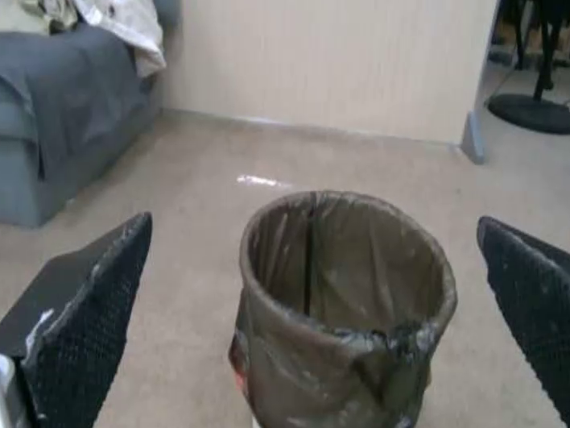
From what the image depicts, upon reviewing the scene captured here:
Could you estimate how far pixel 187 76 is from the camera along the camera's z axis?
148.7cm

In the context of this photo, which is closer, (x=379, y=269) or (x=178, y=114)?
(x=379, y=269)

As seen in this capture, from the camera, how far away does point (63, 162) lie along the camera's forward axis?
90.3 centimetres

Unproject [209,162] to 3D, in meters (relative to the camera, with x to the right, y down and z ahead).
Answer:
(-0.237, -0.121, 1.244)

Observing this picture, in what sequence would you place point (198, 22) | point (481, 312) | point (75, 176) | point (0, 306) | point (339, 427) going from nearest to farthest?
1. point (339, 427)
2. point (0, 306)
3. point (481, 312)
4. point (75, 176)
5. point (198, 22)

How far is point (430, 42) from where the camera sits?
143.0cm

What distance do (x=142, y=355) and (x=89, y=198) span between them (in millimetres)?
491

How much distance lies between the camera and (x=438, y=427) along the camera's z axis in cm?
60.4

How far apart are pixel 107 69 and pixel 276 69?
634 millimetres

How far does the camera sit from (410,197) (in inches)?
47.02

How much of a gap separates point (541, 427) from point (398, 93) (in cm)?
104.7

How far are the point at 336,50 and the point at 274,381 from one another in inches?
47.56

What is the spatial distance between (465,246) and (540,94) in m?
1.268

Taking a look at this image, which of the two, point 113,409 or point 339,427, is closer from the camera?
point 339,427

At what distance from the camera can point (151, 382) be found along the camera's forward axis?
0.619 metres

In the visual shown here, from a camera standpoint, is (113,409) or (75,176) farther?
(75,176)

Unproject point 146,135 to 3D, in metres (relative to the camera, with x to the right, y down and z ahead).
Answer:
(-0.477, -0.201, 1.348)

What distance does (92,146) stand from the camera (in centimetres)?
103.3

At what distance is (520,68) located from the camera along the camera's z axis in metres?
2.726

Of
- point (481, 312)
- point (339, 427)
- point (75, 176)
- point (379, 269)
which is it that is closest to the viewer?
point (339, 427)

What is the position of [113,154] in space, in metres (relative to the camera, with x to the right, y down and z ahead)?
(-0.516, -0.134, 1.172)

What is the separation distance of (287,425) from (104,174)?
0.915 m

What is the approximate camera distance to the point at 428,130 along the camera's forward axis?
1.535 metres
